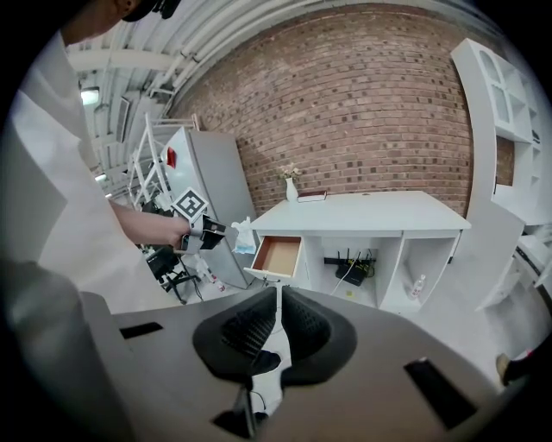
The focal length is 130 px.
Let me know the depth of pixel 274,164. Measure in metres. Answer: ~1.228 metres.
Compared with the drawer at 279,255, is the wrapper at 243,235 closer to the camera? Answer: Yes.
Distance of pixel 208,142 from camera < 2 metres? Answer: Yes.
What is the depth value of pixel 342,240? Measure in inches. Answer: ~43.8 inches.
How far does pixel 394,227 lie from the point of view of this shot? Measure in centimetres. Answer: ~46.8 centimetres.
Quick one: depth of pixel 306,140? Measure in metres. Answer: ~1.012 metres.
